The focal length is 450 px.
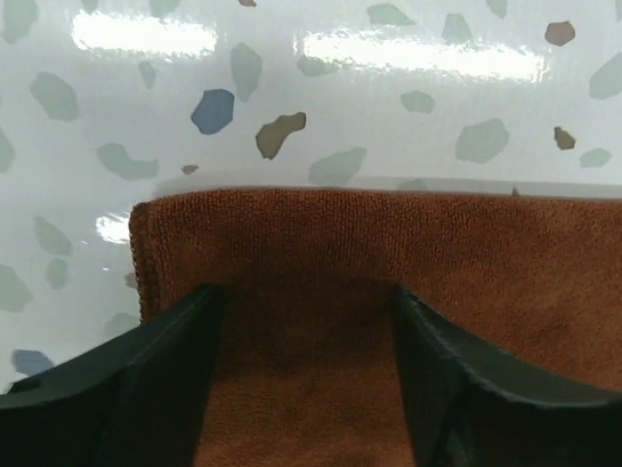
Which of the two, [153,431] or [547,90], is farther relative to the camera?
[547,90]

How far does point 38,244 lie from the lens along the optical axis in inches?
6.05

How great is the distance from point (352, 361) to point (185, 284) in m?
0.064

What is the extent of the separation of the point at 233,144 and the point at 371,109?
0.047 m

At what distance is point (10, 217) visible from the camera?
15.0cm

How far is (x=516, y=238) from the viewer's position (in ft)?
0.487

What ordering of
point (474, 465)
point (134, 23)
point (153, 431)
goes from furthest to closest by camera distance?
point (134, 23) > point (153, 431) > point (474, 465)

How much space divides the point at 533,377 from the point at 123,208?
13.1cm

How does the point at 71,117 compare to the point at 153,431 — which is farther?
the point at 71,117

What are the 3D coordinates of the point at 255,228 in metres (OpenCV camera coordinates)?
(-0.018, -0.002, 0.142)

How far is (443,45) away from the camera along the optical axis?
141 millimetres

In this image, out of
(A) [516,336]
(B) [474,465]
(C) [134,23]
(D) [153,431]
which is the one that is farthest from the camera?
(A) [516,336]

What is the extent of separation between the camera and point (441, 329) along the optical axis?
102mm

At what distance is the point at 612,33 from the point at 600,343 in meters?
0.112

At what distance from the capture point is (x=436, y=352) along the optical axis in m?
0.093

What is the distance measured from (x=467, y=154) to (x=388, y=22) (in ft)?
0.169

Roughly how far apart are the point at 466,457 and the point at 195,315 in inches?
2.98

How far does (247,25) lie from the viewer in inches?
5.37

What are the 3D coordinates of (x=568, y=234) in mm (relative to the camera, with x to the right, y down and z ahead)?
(89, 0, 149)

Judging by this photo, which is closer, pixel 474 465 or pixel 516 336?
pixel 474 465

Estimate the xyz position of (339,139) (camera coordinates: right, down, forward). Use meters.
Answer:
(0.010, -0.031, 0.148)

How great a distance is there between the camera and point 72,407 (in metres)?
0.064

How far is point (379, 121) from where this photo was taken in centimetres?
14.7
